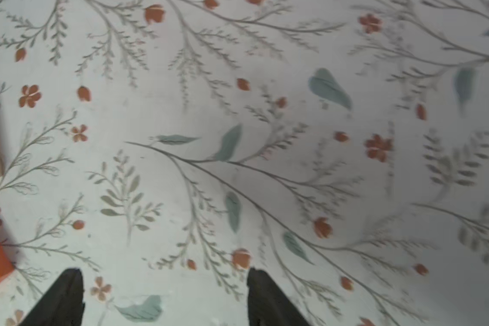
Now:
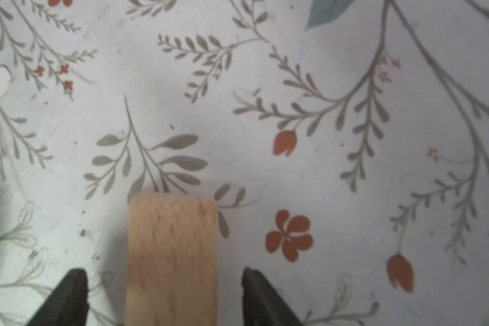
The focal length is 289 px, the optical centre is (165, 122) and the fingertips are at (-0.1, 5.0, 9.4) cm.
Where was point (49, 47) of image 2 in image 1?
out of view
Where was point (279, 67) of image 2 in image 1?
[12, 21]
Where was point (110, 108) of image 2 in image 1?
out of view
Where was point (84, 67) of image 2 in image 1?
out of view
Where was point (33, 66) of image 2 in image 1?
out of view
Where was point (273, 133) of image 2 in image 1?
[14, 52]
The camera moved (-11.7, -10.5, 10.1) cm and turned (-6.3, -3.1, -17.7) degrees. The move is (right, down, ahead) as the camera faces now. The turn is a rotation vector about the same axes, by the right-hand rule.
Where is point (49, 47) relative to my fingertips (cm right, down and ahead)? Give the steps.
Same point in image 1: out of view, so can't triangulate
Estimated depth ≈ 11.9 cm
Right of the camera ≈ -4.8 cm
Down from the camera ≈ -2.9 cm
Offset = (right, down, depth) − fingertips = (-4.8, -2.9, 11.9) − (-0.1, 5.0, 9.4) = (-4.7, -7.9, 2.5) cm
If I closed now, would that point be between the fingertips? no
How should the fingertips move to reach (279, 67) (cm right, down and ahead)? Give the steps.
Same point in image 1: (12, 21)
Lens distortion: small
Corrected for the turn = (12, 21) rotated by (6.3, 3.1, 17.7) degrees = (67, -54)
Disparity in x = 67 − 279 = -212 px
Pixels from centre = 67 − 165 = -98 px
Depth = (focal length × move right − pixels from centre × move ahead) ÷ disparity = (289 × (-11.7) − (-98) × 10.1) ÷ (-212) = (-3381.3 − (-989.8)) ÷ (-212) = -2391.5 ÷ (-212) = 11.3 cm
Right of the camera ≈ 4.5 cm
Down from the camera ≈ -2.0 cm
Offset = (right, down, depth) − fingertips = (4.5, -2.0, 11.3) − (-0.1, 5.0, 9.4) = (4.6, -7.0, 1.9) cm
If I closed now, would that point be between the fingertips? no
